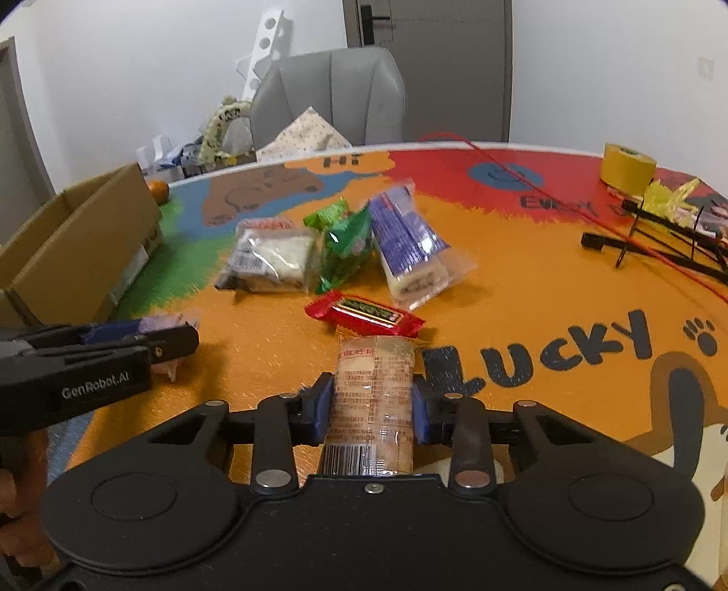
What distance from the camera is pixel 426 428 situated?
0.10 meters

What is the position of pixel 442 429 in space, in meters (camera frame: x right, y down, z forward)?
(0.020, 0.038, 0.094)

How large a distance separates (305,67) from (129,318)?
941 mm

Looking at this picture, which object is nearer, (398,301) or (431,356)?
(431,356)

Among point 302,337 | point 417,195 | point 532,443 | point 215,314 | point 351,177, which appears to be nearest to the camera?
point 532,443

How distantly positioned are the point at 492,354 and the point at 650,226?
0.28 meters

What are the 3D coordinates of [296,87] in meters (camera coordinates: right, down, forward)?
(-0.233, -0.644, 0.867)

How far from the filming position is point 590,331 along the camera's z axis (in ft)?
0.65

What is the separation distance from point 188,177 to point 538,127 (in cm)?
196.9

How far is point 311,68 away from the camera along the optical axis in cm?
85.0

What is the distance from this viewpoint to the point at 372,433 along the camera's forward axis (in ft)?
0.39

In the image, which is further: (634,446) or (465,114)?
(465,114)

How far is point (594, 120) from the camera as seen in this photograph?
876 mm

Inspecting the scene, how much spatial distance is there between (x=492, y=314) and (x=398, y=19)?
1816 millimetres

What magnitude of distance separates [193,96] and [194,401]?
2.07 metres

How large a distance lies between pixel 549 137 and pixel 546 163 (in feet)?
3.67

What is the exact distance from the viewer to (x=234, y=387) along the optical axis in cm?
19.1

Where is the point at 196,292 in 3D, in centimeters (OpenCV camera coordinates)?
(-15.0, -0.6, 26.2)

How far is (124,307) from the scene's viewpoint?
260 mm

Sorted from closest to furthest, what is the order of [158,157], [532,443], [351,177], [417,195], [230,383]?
[532,443] < [230,383] < [417,195] < [351,177] < [158,157]

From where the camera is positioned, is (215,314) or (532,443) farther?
(215,314)

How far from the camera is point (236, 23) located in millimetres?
1258

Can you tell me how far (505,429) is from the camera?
8.6cm
